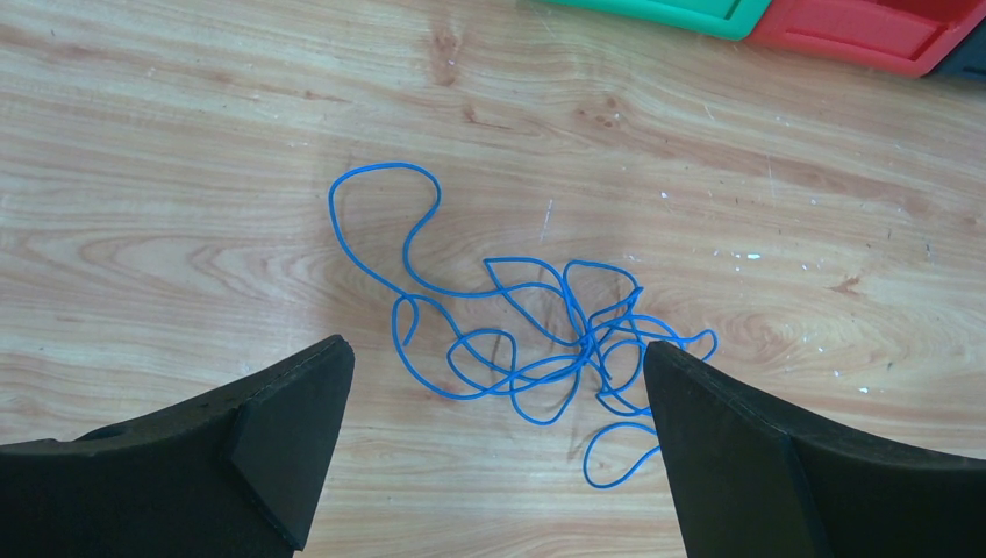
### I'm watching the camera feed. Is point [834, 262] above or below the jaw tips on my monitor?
Above.

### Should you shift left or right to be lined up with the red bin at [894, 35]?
Right.

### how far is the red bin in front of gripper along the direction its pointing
19.3 centimeters.

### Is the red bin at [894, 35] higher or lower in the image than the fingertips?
Higher.

